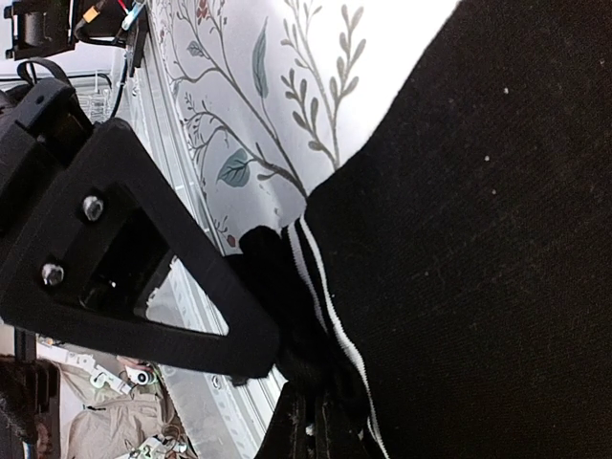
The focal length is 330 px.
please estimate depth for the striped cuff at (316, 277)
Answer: I'd estimate 9.2 cm.
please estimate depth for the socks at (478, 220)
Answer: I'd estimate 5.0 cm.
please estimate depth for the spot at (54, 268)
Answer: I'd estimate 6.6 cm.
